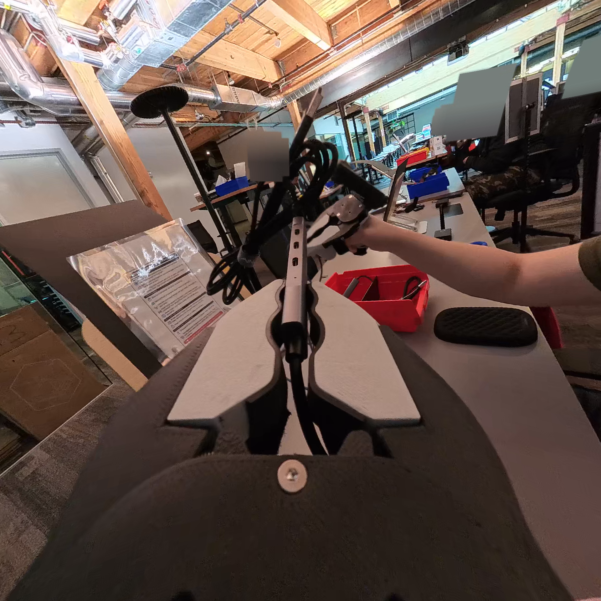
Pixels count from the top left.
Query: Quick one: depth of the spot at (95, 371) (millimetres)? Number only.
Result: 2492
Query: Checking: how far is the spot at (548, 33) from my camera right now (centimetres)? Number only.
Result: 440.1
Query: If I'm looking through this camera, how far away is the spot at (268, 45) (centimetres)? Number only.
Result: 475.2
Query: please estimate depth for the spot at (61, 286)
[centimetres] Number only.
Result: 40.6
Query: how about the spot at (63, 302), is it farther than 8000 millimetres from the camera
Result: No
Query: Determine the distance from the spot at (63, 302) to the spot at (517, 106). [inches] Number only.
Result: 195.9
